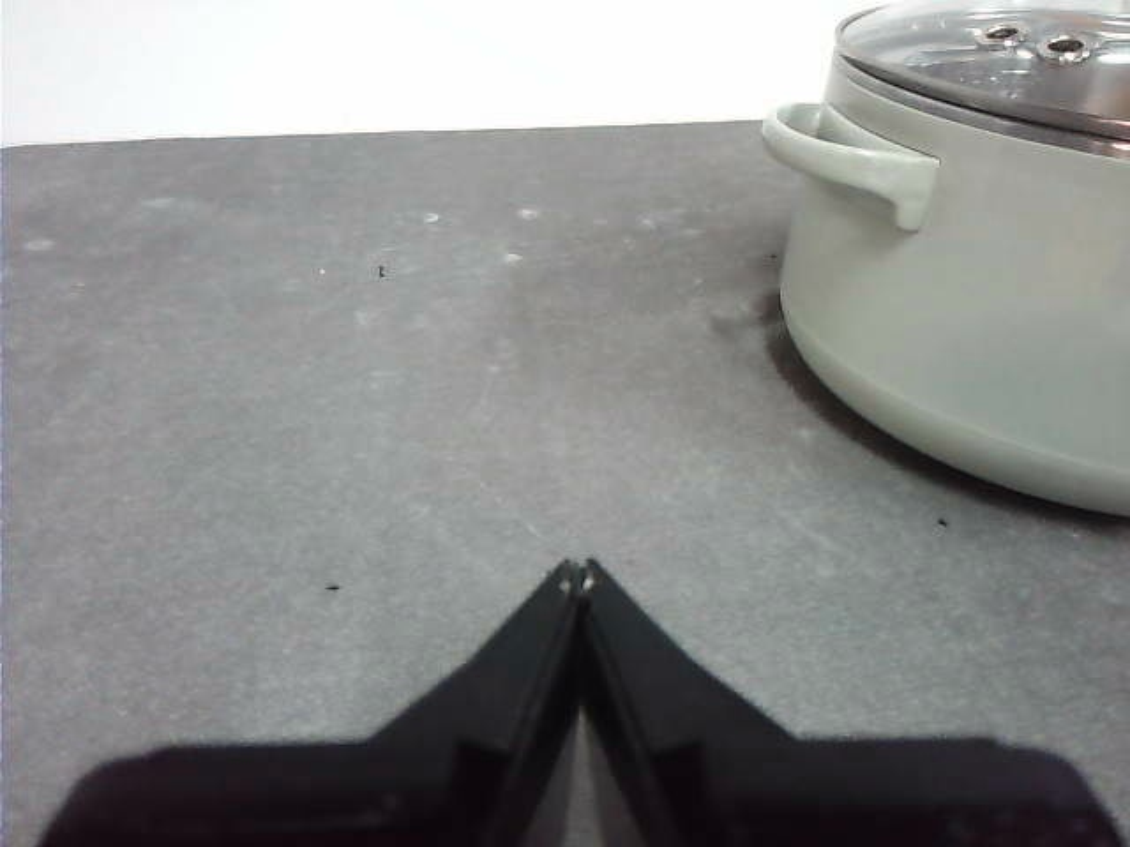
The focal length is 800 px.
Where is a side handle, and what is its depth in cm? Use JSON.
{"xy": [853, 157], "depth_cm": 26.6}
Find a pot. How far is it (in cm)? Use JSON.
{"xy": [956, 274], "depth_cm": 27.2}
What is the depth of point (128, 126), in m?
0.693
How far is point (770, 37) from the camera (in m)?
0.716
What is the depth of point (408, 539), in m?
0.295
